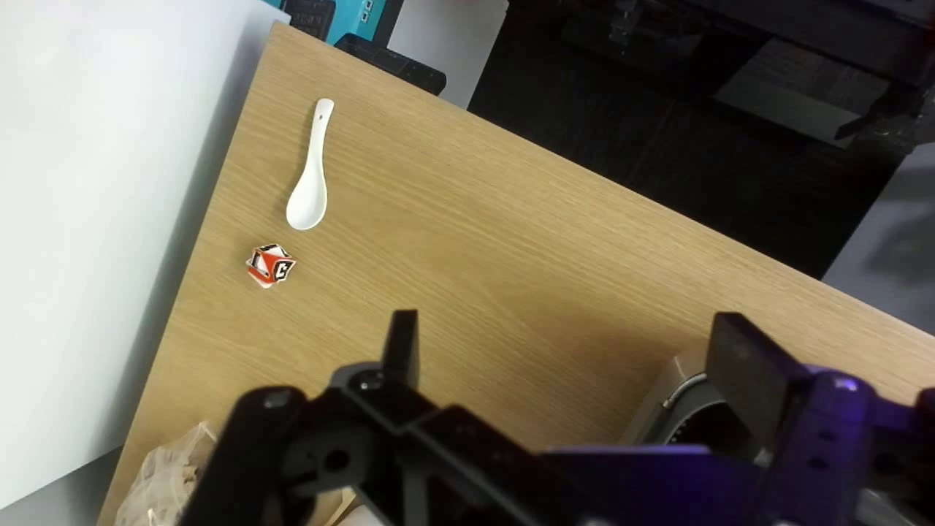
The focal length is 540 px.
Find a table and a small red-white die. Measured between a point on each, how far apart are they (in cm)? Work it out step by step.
Table: at (512, 240), depth ≈ 53.5 cm
Small red-white die: at (270, 266), depth ≈ 58.3 cm
Offset in the image plane ≈ 26.0 cm
Depth offset = 58.3 − 53.5 = 4.8 cm
Total distance = √(offset in the image plane² + depth offset²) = √(26.0² + 4.8²) = 26.4 cm
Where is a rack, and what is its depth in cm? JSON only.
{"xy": [689, 399], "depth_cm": 37.2}
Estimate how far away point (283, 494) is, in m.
0.093
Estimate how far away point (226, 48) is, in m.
0.643
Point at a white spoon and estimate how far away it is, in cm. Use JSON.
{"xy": [311, 183], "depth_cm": 57.0}
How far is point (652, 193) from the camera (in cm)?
122.3
